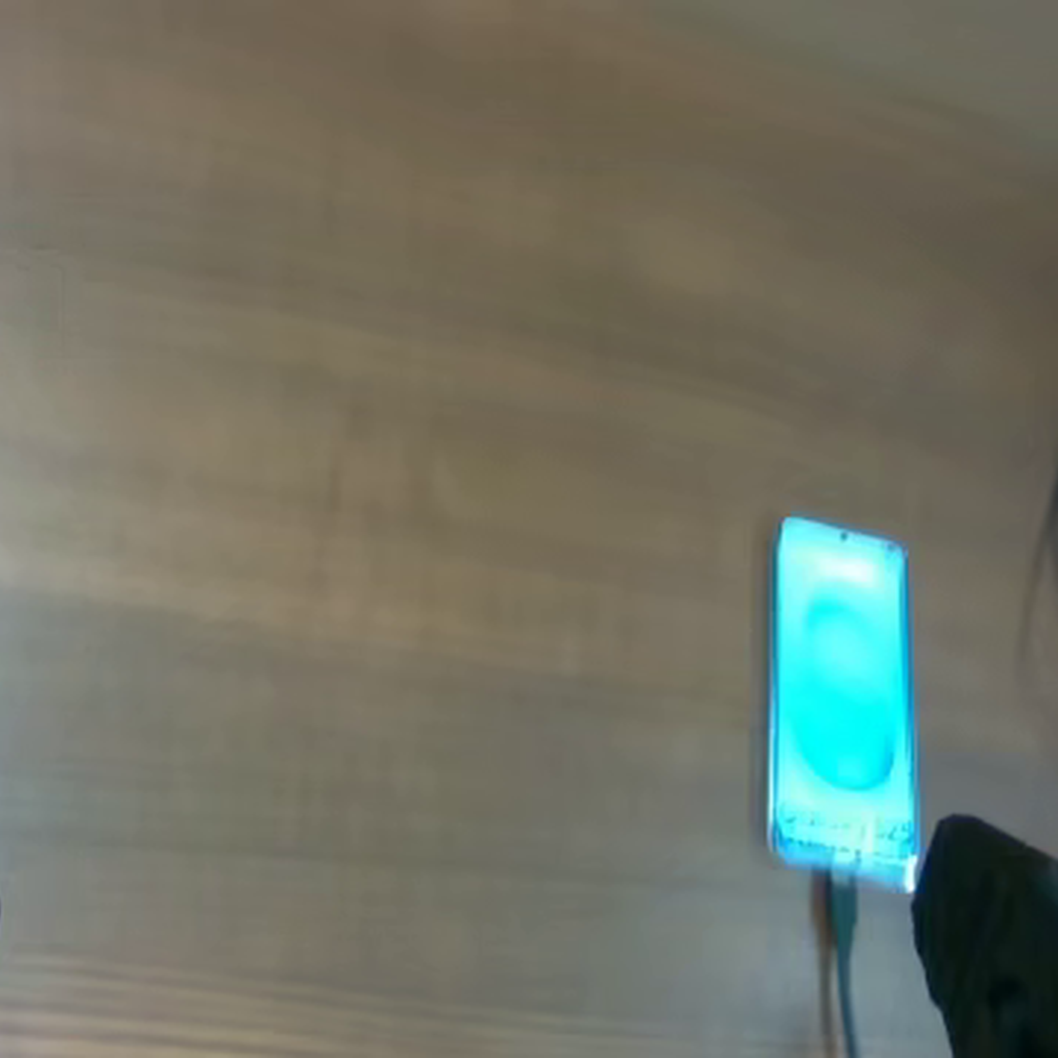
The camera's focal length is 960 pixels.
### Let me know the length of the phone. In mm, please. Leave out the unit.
151

